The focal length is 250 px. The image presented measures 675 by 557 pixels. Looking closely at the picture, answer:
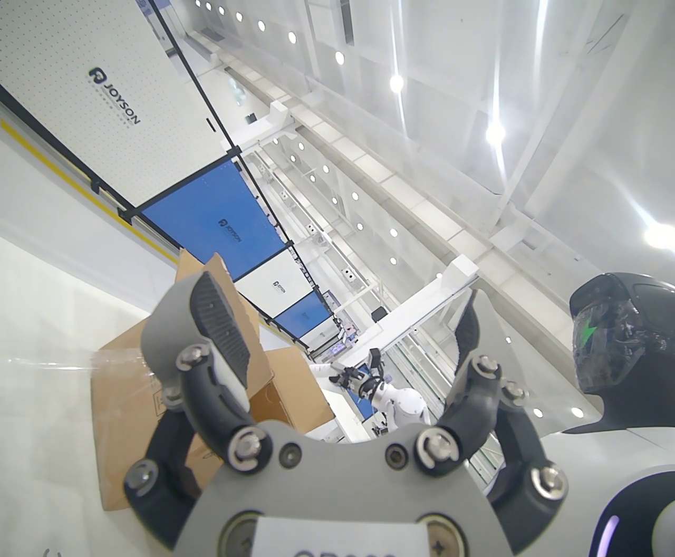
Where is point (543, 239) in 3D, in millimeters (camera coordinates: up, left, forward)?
(778, -4027, 4944)

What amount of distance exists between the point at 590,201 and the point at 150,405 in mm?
5752

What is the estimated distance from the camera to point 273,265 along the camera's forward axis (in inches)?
141.81

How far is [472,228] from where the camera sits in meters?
6.091

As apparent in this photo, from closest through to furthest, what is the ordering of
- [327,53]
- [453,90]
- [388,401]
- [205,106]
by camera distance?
[388,401]
[205,106]
[453,90]
[327,53]

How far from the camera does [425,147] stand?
18.758ft

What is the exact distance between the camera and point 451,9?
3.671 metres

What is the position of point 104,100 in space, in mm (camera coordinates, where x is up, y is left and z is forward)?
(1196, 1616, 1547)

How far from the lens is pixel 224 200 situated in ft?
8.218

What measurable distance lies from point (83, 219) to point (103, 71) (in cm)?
96.7

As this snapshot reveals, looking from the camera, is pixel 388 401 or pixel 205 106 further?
pixel 205 106

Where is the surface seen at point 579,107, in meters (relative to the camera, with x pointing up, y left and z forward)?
(2.471, -3.394, 3.283)

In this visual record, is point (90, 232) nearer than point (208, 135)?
Yes

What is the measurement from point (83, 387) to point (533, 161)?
5.809 meters

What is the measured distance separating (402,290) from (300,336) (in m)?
3.696

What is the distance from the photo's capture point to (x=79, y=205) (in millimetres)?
1635

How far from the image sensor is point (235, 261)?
3152 mm

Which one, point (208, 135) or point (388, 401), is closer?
point (388, 401)

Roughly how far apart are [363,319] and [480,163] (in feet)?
15.847

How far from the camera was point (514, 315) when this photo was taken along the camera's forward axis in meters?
5.771

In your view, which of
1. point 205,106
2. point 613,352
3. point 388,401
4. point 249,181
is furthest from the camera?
point 249,181

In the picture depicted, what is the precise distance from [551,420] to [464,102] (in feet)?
23.009

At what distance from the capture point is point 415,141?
5.841 meters
